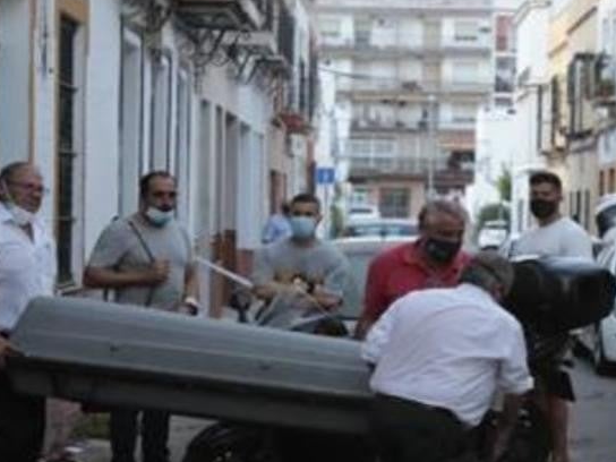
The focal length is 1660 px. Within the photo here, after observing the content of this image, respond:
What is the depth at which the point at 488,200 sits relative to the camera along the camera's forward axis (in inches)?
3039

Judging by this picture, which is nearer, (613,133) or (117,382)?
(117,382)

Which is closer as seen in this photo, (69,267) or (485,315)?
(485,315)

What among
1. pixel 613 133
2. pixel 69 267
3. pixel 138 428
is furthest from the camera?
pixel 613 133

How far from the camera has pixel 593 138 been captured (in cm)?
4263

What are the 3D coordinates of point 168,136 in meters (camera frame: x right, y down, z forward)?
(-1.41, -0.96, 16.93)

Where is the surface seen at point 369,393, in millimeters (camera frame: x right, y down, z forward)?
(258, 678, 6948)

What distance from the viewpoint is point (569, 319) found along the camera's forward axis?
8822mm

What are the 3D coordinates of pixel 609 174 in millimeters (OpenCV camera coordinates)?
(7342, -1363, 40146)

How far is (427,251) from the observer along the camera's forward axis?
24.1ft

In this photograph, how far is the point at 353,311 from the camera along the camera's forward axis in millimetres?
10588

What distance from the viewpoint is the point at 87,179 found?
12.5 m

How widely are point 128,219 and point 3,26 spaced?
6.34 ft

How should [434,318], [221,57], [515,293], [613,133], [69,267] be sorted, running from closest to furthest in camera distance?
1. [434,318]
2. [515,293]
3. [69,267]
4. [221,57]
5. [613,133]

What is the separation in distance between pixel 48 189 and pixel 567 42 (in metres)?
40.0

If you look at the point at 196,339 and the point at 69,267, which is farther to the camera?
the point at 69,267

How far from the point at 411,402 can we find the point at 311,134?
4246 centimetres

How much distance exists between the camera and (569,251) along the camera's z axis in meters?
10.1

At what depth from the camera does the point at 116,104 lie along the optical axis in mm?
13780

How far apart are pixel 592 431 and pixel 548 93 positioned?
142 feet

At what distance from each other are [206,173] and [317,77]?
3187 cm

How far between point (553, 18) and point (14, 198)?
159ft

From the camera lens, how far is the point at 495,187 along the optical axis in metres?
75.8
